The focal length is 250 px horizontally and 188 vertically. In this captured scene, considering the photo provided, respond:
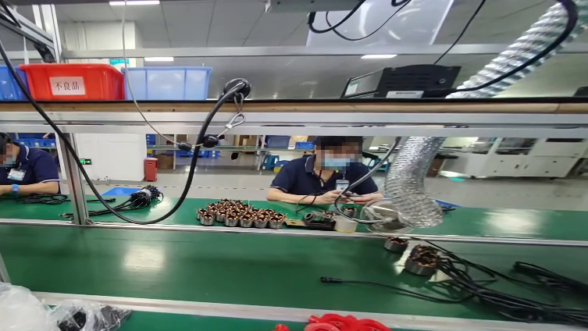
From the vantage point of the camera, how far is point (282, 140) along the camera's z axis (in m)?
6.63

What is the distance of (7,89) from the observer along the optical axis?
10.12 inches

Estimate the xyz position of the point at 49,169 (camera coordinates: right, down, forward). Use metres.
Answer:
(-1.243, -0.022, 0.979)

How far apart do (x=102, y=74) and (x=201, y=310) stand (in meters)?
0.58

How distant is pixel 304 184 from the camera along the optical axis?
154.3 cm

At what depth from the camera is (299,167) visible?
154.1cm

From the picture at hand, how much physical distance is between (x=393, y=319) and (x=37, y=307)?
28.51 inches

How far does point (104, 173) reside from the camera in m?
3.34

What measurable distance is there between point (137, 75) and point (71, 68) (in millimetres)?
91

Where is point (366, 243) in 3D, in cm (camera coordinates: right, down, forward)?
(24.5, 37.5, 106.1)

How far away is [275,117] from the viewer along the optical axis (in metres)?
0.41

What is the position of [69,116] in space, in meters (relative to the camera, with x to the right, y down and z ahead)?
(-0.330, -0.117, 0.311)

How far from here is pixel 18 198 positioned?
82.0 centimetres

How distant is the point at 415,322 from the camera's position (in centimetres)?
62.0

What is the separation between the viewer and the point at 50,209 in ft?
2.73

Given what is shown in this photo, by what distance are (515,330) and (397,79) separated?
684 millimetres
